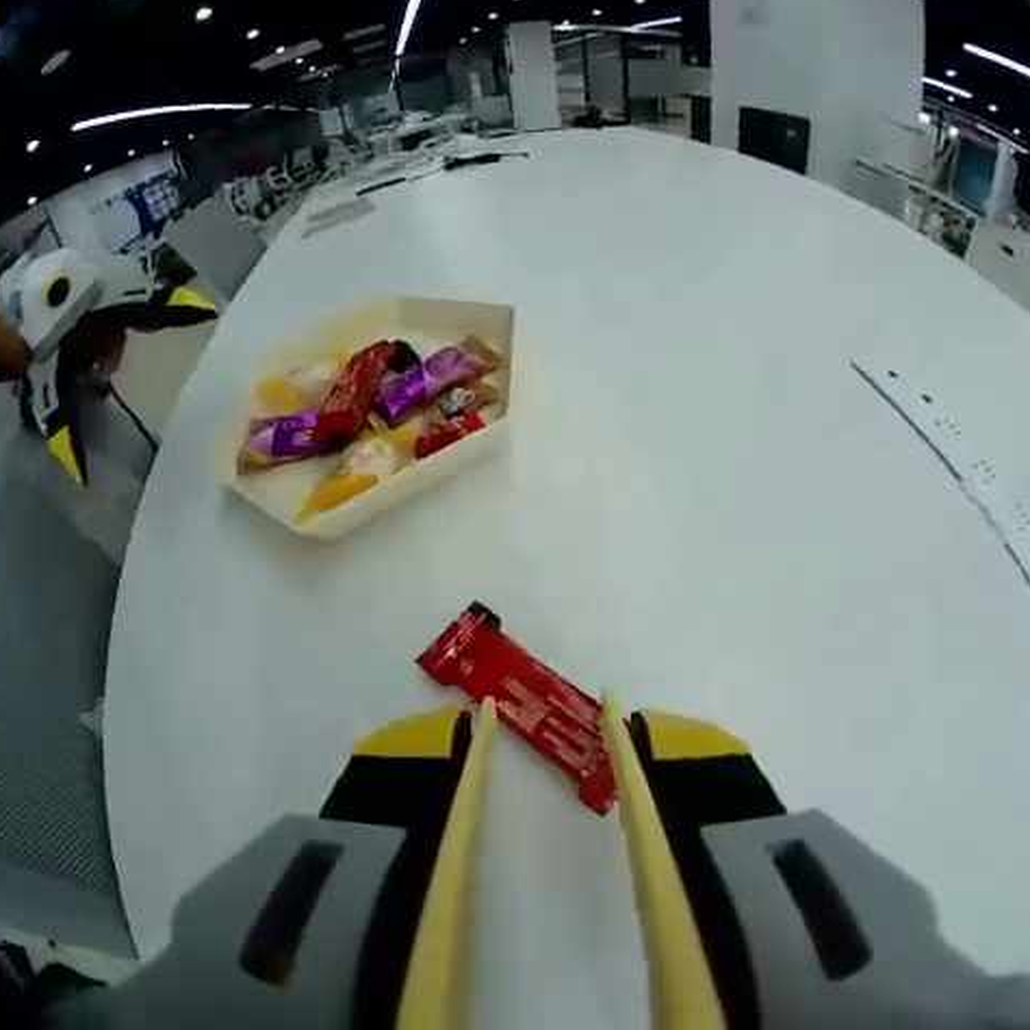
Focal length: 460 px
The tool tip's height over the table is four centimetres.
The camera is eighteen centimetres above the table.
